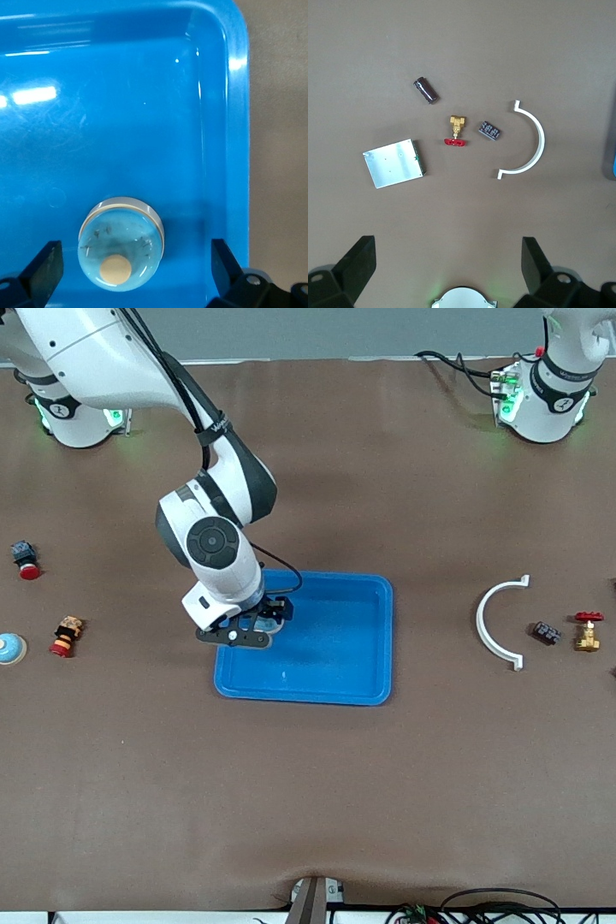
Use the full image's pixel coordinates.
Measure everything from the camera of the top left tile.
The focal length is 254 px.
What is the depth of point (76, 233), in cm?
20.0
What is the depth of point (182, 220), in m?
0.195
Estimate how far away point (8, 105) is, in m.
0.183
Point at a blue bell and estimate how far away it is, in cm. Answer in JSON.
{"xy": [121, 242], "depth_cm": 16.2}
